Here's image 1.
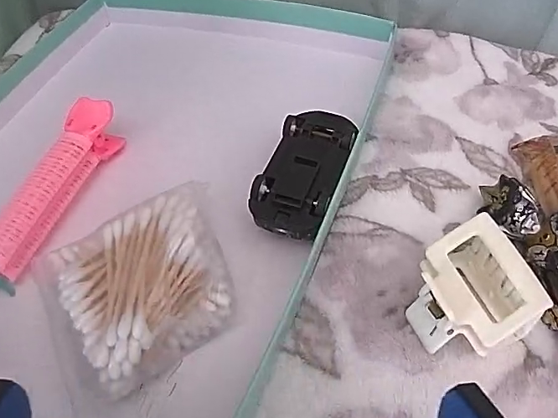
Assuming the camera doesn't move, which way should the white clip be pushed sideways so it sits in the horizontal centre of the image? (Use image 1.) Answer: Left
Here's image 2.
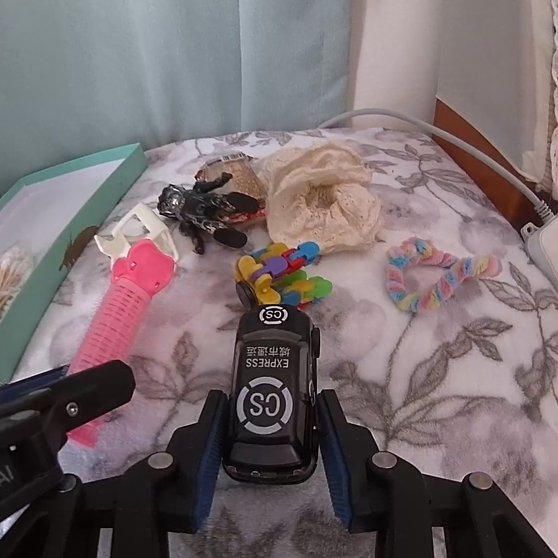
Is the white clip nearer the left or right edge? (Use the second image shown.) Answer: Left
